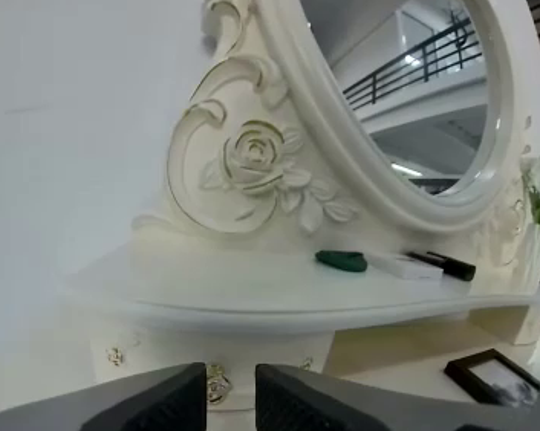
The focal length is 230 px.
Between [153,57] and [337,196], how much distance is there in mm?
253

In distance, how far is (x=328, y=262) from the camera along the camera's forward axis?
22.8cm

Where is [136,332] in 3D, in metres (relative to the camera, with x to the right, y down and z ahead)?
(-0.072, 0.064, 0.102)

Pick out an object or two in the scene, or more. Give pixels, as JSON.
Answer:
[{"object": "metal knob", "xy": [216, 387]}]

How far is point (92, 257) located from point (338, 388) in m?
0.273

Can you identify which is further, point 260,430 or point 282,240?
point 282,240

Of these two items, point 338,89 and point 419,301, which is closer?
point 419,301

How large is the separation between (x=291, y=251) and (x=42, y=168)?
31.3 centimetres

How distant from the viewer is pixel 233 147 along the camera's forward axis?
0.695ft

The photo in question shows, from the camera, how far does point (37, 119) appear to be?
7.47 inches

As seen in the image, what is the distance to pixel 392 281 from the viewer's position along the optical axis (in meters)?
0.206

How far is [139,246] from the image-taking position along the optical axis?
20.8 centimetres

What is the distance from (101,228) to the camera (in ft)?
0.707

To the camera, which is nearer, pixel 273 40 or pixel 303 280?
pixel 303 280

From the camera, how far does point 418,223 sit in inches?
11.12

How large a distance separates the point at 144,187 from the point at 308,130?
181 mm

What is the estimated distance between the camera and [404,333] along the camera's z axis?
278 millimetres

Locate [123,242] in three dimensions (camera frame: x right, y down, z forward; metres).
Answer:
(-0.159, 0.026, 0.218)
